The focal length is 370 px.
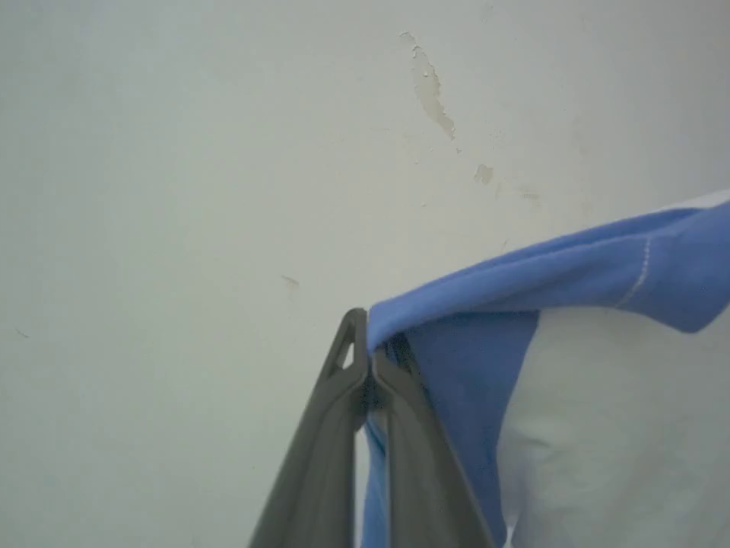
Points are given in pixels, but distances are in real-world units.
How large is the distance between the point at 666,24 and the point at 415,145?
0.318 metres

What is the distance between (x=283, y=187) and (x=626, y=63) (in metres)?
0.389

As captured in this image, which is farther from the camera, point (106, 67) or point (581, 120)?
point (581, 120)

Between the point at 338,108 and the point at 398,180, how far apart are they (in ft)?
0.295

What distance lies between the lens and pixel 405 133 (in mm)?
371

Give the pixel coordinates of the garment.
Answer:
(658,426)

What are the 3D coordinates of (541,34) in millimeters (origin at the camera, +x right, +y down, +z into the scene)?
(184, -250, 371)

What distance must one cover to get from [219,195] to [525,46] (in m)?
0.344

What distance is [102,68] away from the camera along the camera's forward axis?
330 mm

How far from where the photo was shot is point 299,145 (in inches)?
14.06

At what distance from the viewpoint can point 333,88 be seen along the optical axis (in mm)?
358

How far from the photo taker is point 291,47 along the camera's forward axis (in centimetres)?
35.1

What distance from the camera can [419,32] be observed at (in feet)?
1.196

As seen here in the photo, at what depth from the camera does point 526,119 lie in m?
0.380

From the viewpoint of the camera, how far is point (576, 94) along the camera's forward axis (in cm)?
37.9

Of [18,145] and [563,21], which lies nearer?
[18,145]

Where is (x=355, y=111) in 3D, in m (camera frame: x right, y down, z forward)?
(-0.010, -0.159, 0.363)
